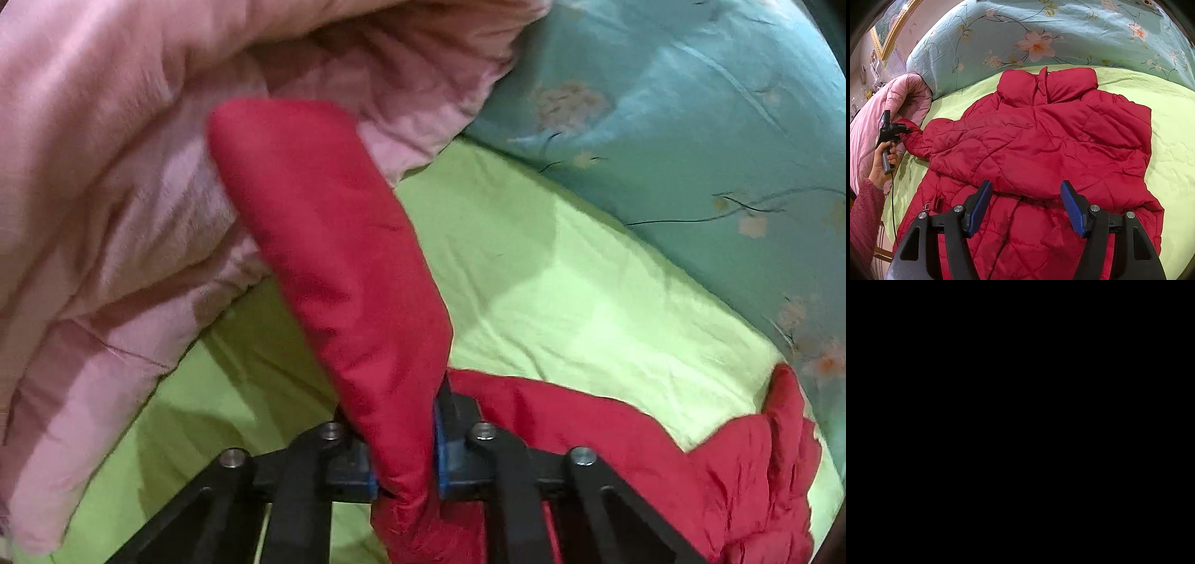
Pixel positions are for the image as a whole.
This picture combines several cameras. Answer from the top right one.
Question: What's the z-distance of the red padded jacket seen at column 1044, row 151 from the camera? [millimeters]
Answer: 179 mm.

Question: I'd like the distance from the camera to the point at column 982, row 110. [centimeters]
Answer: The camera is 31.0 cm from the point at column 982, row 110.

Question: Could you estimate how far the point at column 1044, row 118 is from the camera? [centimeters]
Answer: Close to 21.3 cm.

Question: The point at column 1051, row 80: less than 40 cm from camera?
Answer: yes

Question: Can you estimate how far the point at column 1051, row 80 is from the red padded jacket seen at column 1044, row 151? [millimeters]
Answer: roughly 188 mm

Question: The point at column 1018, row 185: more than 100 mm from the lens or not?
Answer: yes

